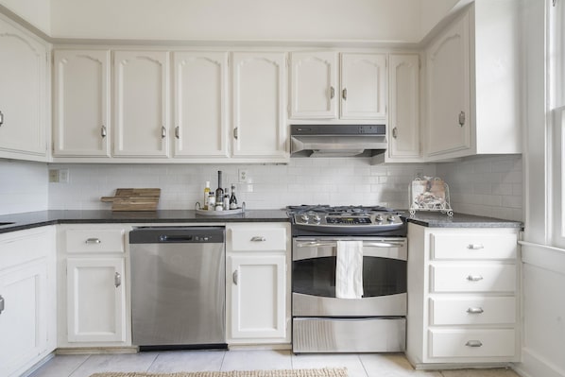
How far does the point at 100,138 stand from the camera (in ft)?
8.24

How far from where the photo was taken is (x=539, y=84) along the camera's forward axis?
186 centimetres

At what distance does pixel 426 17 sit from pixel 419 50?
0.24m

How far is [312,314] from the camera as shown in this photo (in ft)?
7.23

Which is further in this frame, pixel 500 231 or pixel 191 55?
pixel 191 55

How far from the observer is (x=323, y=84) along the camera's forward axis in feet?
8.29

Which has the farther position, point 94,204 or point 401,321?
point 94,204

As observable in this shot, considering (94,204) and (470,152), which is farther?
(94,204)

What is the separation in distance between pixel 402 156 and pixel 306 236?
1047 mm

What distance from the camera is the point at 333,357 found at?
7.18ft

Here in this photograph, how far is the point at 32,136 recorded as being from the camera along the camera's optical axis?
233 centimetres

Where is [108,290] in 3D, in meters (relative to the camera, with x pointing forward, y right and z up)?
(2.19, -1.16, -0.68)

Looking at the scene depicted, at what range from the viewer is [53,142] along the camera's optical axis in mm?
2506

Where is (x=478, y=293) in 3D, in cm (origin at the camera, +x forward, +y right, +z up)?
(197, 119, -64)

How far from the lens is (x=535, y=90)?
6.17 ft

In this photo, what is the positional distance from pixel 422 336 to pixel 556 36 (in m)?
1.88

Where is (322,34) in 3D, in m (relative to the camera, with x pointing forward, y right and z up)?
(2.50, 0.31, 1.17)

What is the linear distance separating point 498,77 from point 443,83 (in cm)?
38

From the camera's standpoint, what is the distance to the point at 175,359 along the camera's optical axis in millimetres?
2166

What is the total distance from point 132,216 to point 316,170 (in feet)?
4.93

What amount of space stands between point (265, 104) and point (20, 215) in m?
1.96
